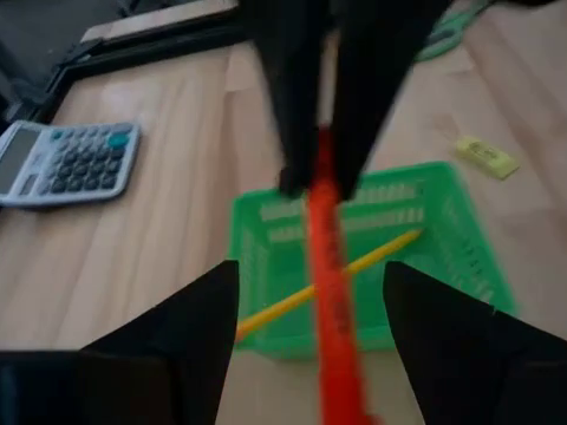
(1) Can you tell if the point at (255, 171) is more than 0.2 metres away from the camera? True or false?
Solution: true
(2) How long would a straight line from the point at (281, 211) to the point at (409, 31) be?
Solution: Roughly 0.192 metres in a straight line.
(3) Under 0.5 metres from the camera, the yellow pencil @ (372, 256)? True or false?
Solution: true
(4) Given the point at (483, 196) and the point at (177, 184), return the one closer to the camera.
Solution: The point at (483, 196), by the look of it.
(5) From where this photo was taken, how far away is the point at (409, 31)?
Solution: Roughly 0.100 metres from the viewpoint.
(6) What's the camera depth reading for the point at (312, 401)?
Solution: 0.231 metres from the camera.
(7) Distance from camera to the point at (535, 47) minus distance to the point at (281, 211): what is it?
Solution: 0.116 metres.
